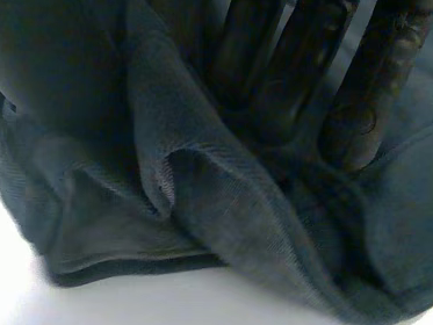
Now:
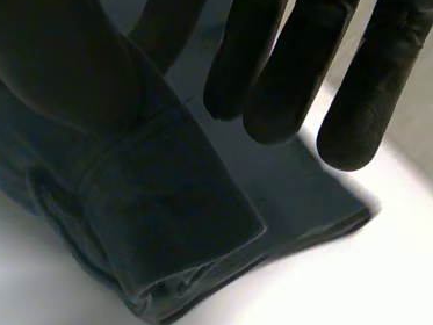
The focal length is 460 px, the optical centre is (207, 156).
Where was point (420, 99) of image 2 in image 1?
out of view
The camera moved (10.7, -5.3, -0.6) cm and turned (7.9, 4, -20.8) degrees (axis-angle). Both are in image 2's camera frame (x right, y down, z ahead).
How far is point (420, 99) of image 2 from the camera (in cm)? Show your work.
Match in image 1: out of view, so can't triangulate
Estimated depth ≈ 64.9 cm
